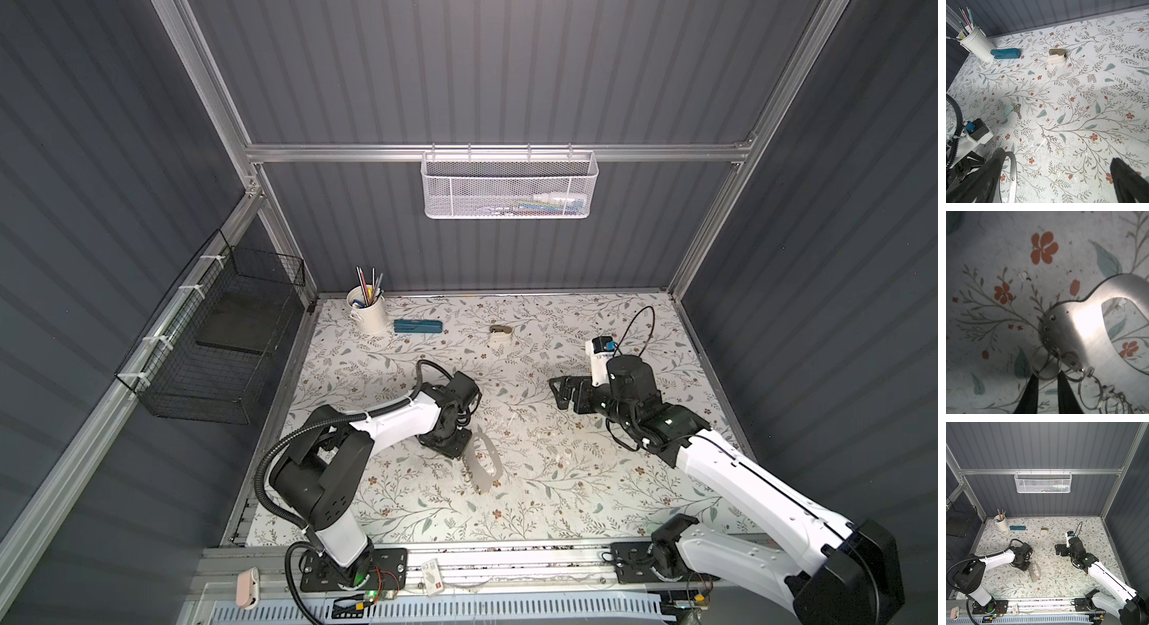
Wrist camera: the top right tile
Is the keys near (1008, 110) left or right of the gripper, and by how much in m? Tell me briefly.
0.153 m left, more or less.
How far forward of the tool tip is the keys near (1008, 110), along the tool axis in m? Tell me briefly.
0.260 m ahead.
